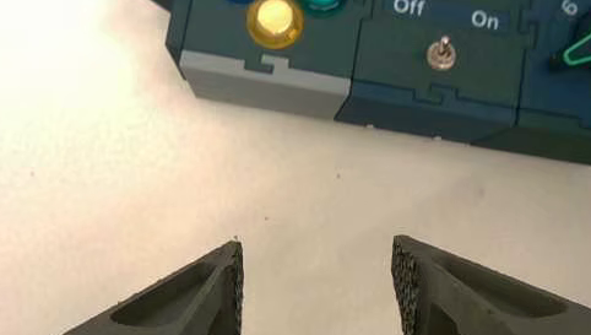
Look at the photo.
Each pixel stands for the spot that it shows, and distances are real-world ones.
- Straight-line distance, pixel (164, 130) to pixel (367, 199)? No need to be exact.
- 16 cm.
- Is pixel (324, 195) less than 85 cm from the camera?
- Yes.
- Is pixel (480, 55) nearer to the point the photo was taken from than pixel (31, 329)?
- Yes.
